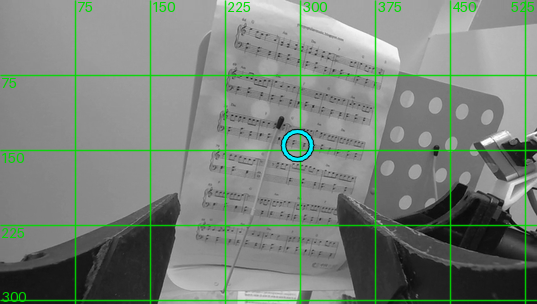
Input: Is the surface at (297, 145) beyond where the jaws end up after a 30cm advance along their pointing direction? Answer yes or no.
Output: No.
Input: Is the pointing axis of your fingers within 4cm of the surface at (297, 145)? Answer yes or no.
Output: No.
